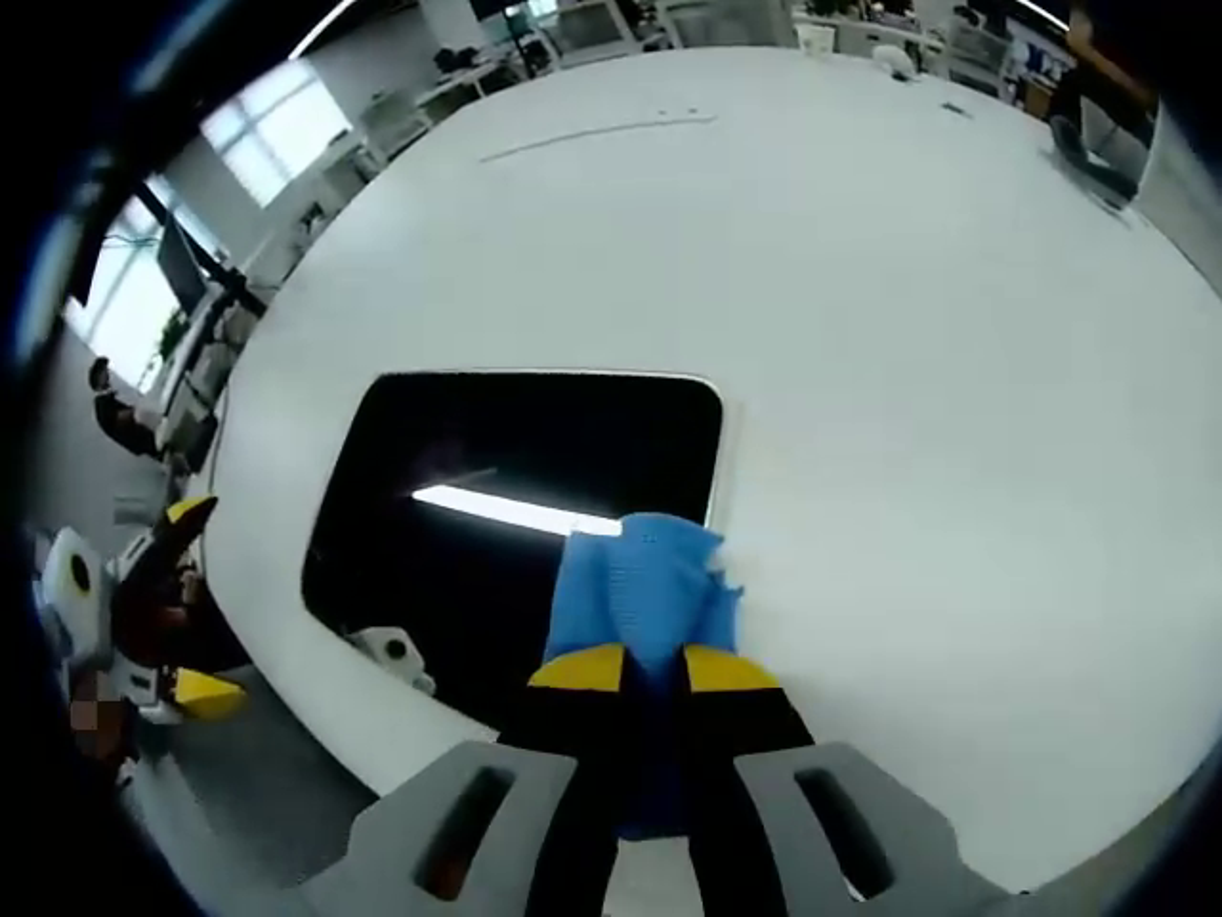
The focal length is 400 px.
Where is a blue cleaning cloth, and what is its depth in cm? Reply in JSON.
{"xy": [638, 591], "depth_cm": 10.7}
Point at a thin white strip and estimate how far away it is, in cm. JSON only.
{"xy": [537, 516], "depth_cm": 15.6}
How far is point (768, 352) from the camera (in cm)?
16.7
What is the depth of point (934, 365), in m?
0.14
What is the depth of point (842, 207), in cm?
19.7
